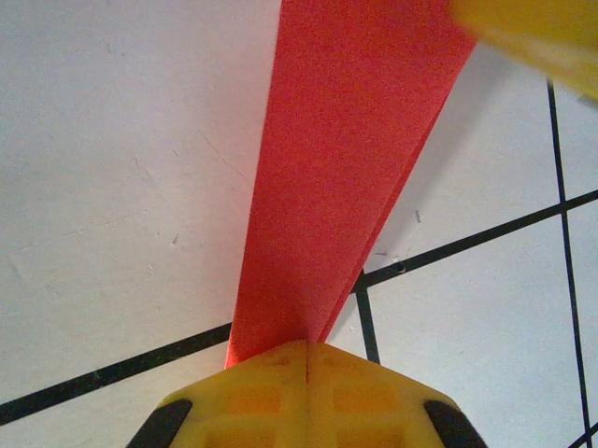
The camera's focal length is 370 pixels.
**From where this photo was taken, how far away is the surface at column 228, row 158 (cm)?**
approximately 8.6 cm

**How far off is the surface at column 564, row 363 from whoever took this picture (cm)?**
approximately 14.9 cm

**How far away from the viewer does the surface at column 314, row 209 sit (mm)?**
approximately 90 mm

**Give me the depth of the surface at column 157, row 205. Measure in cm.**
approximately 8.0 cm

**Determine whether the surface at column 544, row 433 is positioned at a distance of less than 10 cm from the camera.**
no

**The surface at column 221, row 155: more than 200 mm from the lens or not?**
no

